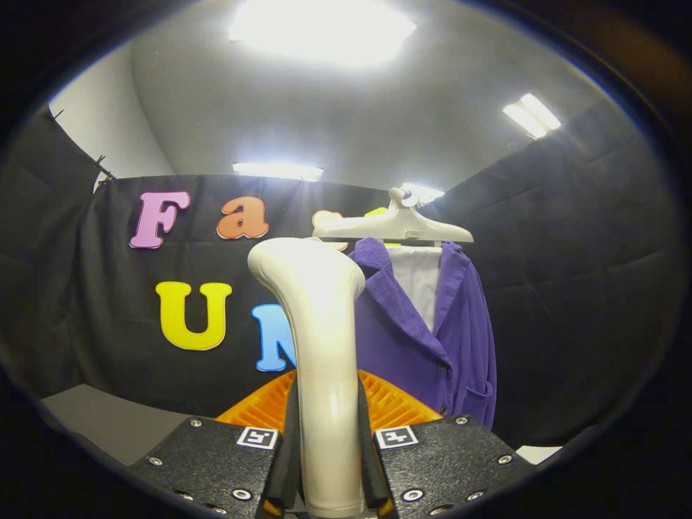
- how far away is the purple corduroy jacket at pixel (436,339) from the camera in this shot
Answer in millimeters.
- I'd estimate 389mm.
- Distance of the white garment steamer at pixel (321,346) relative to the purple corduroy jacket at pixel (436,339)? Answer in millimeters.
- My estimate is 349mm.
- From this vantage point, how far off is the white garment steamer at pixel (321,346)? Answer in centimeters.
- Close to 11.3cm.
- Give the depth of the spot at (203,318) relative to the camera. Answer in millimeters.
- It's about 734mm away.
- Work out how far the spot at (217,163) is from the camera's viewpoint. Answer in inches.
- Its depth is about 90.1in.
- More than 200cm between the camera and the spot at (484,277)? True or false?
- False.
